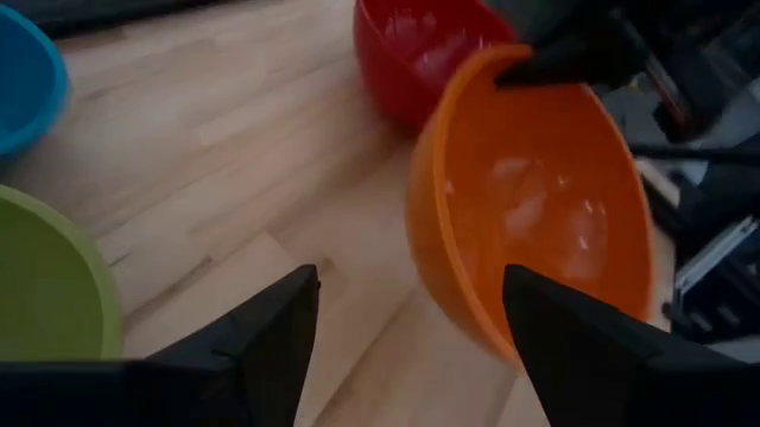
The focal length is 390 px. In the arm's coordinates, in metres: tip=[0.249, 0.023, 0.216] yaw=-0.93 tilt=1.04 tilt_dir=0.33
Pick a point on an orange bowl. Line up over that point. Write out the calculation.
Orange bowl: pixel (536, 203)
Going straight down, the gripper lands at: (250, 404)
Offset right in the picture ≈ 0.164 m
Offset up in the picture ≈ 0.137 m
Picture right, in the arm's axes = (cos(yaw), sin(yaw)) = (cos(-0.93), sin(-0.93)) = (0.598, -0.802)
Picture up, in the arm's axes = (-sin(yaw), cos(yaw)) = (0.802, 0.598)
Move = offset right × picture right + offset up × picture up = 0.164 × (0.598, -0.802) + 0.137 × (0.802, 0.598) = (0.208, -0.050) m
Goal = tip + move = (0.249, 0.023) + (0.208, -0.050) = (0.457, -0.027) m
Distance to move = √(0.208² + (-0.050)²) = 0.214 m
Lined up before the move (within 0.02 m)? 0.214 ≥ 0.02, so no
